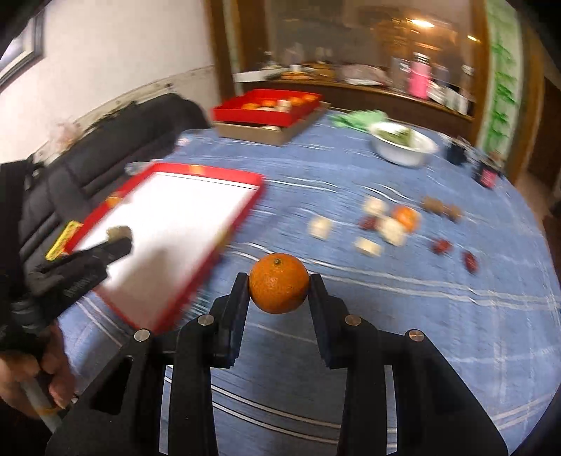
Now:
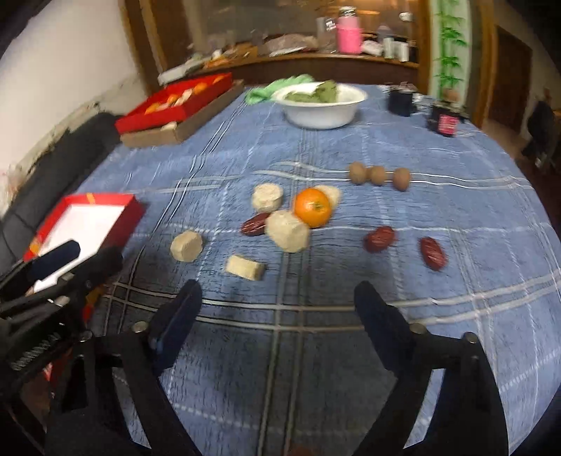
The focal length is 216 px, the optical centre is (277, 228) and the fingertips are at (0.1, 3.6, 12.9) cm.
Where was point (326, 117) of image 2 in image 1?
[406, 157]
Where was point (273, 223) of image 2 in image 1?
[384, 224]
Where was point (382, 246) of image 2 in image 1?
[442, 252]
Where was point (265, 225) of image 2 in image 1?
[375, 224]
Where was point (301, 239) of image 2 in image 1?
[402, 238]
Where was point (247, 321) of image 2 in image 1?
[369, 282]
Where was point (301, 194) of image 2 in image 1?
[399, 209]
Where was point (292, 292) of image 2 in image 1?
[395, 269]
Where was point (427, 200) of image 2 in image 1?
[468, 230]
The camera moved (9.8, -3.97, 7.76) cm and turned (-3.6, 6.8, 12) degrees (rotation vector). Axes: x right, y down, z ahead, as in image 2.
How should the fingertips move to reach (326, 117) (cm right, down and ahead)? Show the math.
Same point in image 1: (406, 157)
Lens distortion: too large to triangulate
Depth ≈ 27.6 cm
Right of the camera ≈ 7.1 cm
Down from the camera ≈ -16.0 cm
Offset = (right, down, depth) − fingertips = (7.1, -16.0, 27.6) − (0.1, 3.6, 12.9) = (7.0, -19.6, 14.7) cm
Is that point where the fingertips would close? no
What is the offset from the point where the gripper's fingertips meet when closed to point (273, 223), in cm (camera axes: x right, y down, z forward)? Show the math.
Same point in image 1: (384, 224)
Lens distortion: too large to triangulate
Depth ≈ 16.7 cm
Right of the camera = (x − centre x) × depth ÷ focal length = (273 − 277) × 16.7 ÷ 216 = -0.3 cm
Down from the camera = (y − centre y) × depth ÷ focal length = (223 − 228) × 16.7 ÷ 216 = -0.4 cm
Offset = (right, down, depth) − fingertips = (-0.3, -0.4, 16.7) − (0.1, 3.6, 12.9) = (-0.4, -4.0, 3.8) cm
Is that point where the fingertips would close? no
